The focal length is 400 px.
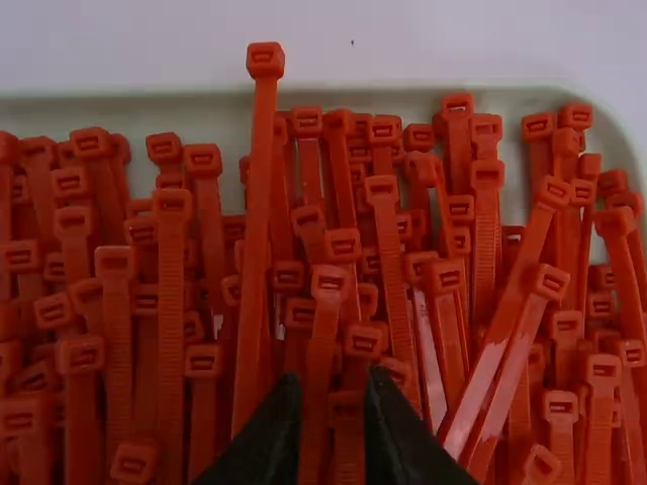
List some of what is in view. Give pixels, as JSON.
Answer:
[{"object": "cable tie", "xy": [342, 428]}]

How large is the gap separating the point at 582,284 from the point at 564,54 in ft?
0.29

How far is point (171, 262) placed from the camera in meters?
0.10

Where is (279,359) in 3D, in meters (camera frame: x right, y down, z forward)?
(-0.014, 0.030, 0.103)

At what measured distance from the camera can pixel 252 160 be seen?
10.4 centimetres

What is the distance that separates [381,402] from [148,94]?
10.5 cm

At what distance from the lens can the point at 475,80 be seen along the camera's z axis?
12.7cm

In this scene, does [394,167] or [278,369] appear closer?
[278,369]

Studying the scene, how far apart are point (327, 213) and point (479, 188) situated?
0.147 ft

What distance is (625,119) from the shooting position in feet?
0.48

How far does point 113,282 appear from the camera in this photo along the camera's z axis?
96 mm

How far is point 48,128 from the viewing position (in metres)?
0.11

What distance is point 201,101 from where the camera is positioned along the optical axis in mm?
118

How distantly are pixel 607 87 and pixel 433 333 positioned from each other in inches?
4.77

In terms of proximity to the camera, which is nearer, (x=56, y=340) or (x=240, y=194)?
(x=56, y=340)

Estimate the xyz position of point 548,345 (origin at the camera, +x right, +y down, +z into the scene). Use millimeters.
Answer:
(63, 29, 114)

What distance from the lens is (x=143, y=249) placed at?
10.3 centimetres
